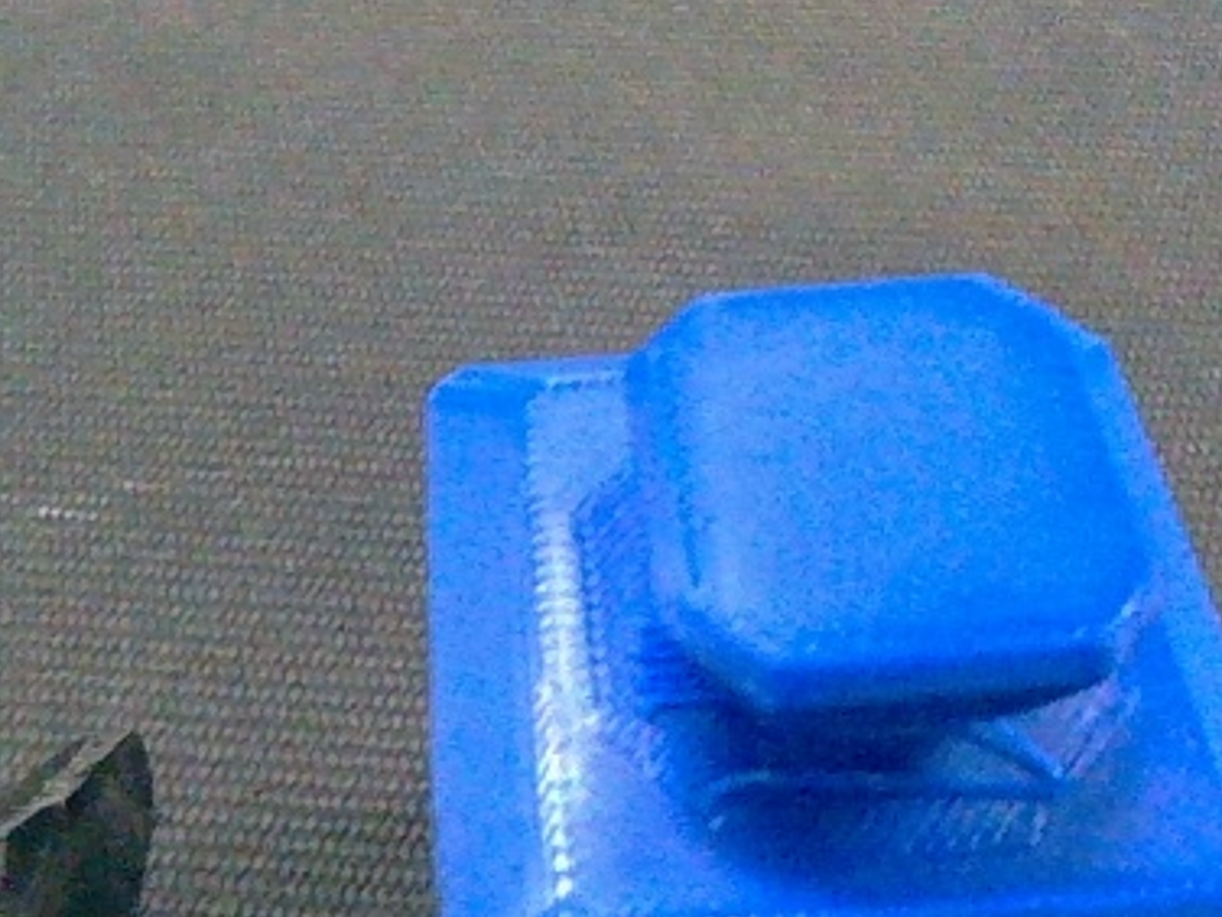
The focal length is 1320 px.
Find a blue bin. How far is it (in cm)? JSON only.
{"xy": [875, 856], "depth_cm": 6.3}
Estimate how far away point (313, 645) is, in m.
0.15
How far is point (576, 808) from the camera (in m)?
0.06
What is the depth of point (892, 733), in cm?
5.8
